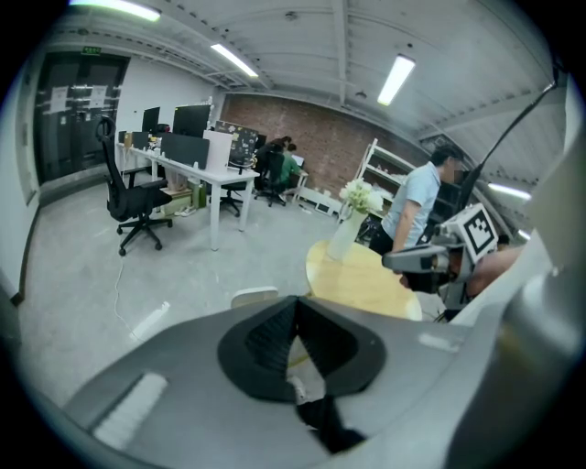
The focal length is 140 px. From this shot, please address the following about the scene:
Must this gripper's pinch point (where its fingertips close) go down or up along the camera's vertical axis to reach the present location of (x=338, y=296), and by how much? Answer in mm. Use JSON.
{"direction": "down", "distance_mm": 175}

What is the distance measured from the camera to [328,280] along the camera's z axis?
1.571 feet

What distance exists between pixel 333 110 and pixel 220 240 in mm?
3850

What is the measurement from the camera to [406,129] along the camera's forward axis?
2.391 meters

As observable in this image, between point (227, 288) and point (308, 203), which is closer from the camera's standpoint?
point (227, 288)

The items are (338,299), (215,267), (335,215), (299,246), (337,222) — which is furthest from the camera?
(335,215)

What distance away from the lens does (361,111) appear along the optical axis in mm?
2552

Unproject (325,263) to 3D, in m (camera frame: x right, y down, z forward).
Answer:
(0.131, 0.145, 0.561)

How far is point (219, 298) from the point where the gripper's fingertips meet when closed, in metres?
1.114

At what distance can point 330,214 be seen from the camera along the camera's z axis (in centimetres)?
343.0

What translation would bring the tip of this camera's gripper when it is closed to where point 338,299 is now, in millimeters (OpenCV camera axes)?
(137, 182, 303)

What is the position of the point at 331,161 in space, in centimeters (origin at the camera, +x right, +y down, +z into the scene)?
(96.8, -172.7, 328.2)

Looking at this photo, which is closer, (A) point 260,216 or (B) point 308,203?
(A) point 260,216

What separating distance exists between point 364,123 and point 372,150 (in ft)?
3.543

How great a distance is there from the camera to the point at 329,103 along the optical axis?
8.697ft

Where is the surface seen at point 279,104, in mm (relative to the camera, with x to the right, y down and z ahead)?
(-394, -3374, 2998)

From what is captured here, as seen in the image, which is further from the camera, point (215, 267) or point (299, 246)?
point (299, 246)

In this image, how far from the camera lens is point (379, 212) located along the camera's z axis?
2.814 meters

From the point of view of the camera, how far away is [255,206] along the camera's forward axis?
2.494 meters

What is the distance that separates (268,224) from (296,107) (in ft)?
10.761

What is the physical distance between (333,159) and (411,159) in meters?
2.076

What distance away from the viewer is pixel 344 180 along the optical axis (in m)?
3.376

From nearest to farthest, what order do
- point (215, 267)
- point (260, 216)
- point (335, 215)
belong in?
1. point (215, 267)
2. point (260, 216)
3. point (335, 215)

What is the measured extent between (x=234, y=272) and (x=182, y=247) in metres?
0.614

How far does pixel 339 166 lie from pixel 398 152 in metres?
1.615

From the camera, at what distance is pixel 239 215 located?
1.999 m

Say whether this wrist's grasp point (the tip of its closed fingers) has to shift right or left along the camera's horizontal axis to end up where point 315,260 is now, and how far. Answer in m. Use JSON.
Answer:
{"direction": "right", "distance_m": 0.080}
